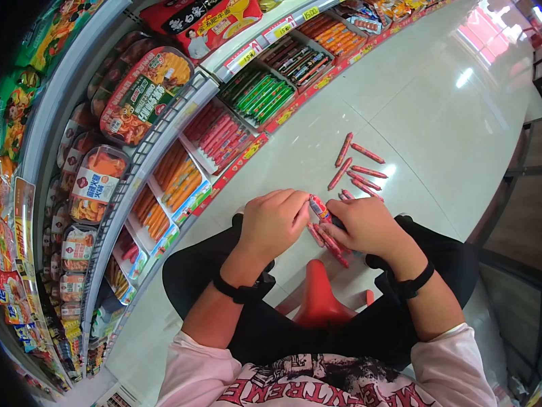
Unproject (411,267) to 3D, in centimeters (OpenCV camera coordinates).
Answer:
(22.1, 10.1, 26.5)

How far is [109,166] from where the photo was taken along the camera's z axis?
1.184ft

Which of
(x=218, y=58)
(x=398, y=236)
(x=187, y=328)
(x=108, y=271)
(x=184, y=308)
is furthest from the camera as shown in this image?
(x=108, y=271)

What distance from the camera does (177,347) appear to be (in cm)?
28.9

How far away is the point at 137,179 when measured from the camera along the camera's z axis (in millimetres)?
436

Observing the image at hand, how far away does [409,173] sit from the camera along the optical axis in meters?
0.785

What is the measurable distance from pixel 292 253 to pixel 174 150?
64.1 centimetres

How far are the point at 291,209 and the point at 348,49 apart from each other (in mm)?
711

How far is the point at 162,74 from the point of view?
0.314 m

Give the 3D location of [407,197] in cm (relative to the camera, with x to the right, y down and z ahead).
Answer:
(60.7, -3.0, 79.0)

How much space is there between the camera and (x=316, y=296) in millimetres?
643

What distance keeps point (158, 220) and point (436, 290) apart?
3.067 ft

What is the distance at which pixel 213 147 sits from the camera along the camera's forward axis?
0.733 m

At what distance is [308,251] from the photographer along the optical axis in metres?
0.855

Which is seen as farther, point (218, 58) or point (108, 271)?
point (108, 271)

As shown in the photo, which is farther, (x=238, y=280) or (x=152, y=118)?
(x=152, y=118)

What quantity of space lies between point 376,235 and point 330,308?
415 millimetres

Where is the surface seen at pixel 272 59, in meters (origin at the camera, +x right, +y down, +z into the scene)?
(-0.008, -0.550, 0.662)

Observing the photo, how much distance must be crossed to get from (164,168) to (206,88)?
491mm

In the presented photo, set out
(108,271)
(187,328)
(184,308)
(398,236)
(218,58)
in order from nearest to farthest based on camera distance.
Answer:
(398,236)
(187,328)
(218,58)
(184,308)
(108,271)

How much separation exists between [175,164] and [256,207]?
58.2 centimetres

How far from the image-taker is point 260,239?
30.9cm
